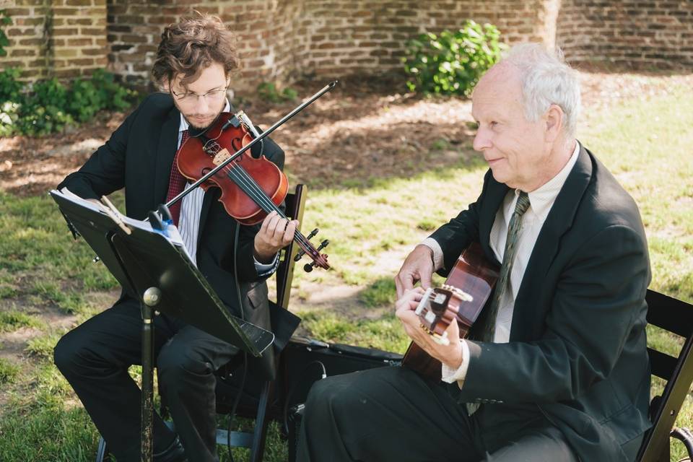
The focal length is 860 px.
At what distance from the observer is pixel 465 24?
872 cm

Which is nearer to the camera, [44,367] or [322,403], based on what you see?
[322,403]

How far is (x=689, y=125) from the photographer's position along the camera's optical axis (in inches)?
307

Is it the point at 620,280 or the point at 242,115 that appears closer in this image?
the point at 620,280

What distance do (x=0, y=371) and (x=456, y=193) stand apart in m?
3.39

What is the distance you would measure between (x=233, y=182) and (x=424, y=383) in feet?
3.02

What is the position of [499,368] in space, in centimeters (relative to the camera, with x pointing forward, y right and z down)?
(213, 38, 34)

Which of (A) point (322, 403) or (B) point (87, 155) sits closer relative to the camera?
(A) point (322, 403)

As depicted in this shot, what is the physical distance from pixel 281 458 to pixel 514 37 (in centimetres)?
691

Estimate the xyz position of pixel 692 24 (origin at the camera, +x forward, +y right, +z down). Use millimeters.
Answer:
(10992, 4427, -2636)

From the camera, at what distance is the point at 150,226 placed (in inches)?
84.6

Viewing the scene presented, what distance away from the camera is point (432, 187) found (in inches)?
243

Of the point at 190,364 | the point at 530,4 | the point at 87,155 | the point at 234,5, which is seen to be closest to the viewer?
the point at 190,364

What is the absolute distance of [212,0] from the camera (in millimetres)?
7500

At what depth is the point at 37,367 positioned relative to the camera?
12.2 ft

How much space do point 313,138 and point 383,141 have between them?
0.58 metres

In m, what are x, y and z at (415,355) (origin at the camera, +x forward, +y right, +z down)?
(2.58, 0.21, 0.37)

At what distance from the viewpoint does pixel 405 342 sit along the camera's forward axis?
4.01 meters

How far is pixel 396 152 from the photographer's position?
272 inches

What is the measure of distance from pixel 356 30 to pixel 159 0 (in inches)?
95.0

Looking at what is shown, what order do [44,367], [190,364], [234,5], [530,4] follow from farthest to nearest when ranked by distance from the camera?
[530,4] > [234,5] > [44,367] > [190,364]

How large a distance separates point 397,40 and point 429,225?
4.18 metres

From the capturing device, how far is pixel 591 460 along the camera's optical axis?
220 centimetres
